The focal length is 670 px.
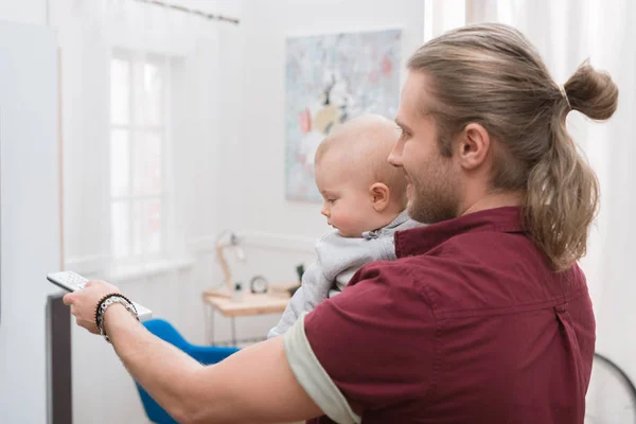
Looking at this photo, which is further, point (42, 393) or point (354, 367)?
point (42, 393)

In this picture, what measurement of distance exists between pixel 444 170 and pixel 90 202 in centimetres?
267

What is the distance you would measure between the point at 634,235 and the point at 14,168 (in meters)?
1.88

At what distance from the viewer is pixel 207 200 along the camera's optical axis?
165 inches

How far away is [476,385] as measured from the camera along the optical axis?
0.89 metres

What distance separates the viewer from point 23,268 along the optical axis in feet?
6.96

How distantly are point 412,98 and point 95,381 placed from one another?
297cm

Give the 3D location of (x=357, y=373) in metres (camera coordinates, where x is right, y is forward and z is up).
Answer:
(0.05, 0.88, -0.21)

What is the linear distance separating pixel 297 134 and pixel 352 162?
2849mm

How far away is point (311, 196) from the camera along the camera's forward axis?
4.17m

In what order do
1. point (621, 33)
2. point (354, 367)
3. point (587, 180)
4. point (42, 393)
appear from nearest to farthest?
point (354, 367) → point (587, 180) → point (621, 33) → point (42, 393)

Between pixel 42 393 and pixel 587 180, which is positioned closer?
pixel 587 180

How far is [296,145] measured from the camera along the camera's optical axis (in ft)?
13.8

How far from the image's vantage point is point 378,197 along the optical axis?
1383mm

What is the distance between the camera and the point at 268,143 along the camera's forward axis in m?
4.40

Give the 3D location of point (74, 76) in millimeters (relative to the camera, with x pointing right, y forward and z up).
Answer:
(-1185, 3240, 658)

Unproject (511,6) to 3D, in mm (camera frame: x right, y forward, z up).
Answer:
(569, 1956, 603)

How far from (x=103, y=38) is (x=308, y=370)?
2.86m

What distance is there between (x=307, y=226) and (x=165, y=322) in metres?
1.56

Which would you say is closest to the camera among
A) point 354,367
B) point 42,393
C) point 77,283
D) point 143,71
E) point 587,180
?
point 354,367

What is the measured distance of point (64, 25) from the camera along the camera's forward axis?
318 centimetres

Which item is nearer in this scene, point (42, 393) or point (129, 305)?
point (129, 305)

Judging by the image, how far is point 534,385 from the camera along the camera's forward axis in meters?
0.93
